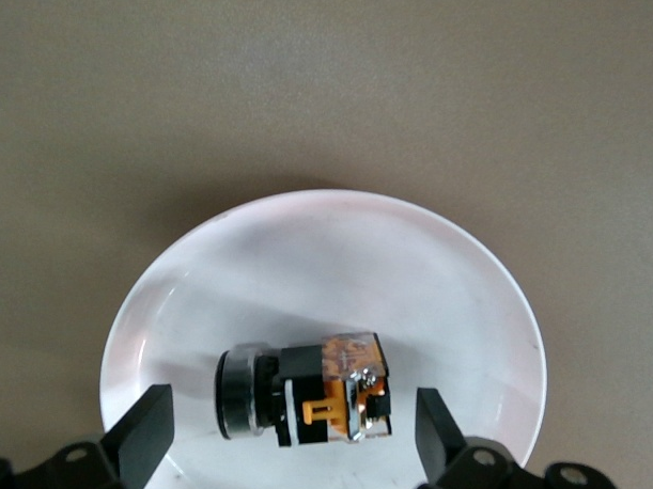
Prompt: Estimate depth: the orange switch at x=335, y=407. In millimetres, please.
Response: Approximately 154 millimetres

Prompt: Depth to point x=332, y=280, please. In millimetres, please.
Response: Approximately 173 millimetres

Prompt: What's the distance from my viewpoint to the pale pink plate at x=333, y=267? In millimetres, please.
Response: Approximately 171 millimetres

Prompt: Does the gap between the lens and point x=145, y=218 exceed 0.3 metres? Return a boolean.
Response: False

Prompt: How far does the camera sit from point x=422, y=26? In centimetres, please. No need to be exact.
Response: Approximately 16 centimetres

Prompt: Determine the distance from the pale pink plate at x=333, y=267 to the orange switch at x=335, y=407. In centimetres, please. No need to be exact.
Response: Approximately 5 centimetres

